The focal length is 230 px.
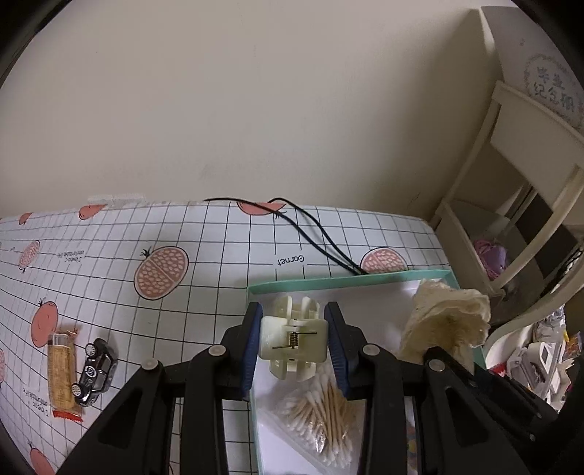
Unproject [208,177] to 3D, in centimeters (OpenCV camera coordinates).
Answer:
(-13.6, -12.2, 33.8)

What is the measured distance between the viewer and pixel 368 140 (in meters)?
0.297

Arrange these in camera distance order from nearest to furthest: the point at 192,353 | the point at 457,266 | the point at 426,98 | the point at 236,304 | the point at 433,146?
1. the point at 192,353
2. the point at 236,304
3. the point at 426,98
4. the point at 433,146
5. the point at 457,266

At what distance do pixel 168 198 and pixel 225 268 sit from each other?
0.234 metres

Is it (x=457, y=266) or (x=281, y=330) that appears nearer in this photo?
(x=281, y=330)

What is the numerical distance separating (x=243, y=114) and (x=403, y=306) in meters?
0.314

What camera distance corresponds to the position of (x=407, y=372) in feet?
0.221

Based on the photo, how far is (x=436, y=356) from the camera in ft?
0.383

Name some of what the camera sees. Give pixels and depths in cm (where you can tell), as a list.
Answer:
- lighter (61, 372)
- teal-rimmed tray (328, 282): 20.0 cm
- cream hair clip (292, 344): 10.3 cm
- tabletop (204, 255): 23.4 cm
- black cable (308, 239)

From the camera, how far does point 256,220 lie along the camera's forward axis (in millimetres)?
275

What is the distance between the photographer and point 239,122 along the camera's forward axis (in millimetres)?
273

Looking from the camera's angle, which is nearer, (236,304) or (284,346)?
(284,346)

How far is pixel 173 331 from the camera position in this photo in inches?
7.01

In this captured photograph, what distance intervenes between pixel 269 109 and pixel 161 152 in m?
0.185

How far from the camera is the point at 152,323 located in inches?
7.01

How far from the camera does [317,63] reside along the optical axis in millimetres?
209

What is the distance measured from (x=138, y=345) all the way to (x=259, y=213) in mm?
209

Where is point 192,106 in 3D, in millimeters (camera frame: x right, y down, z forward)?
(-138, -202, 243)
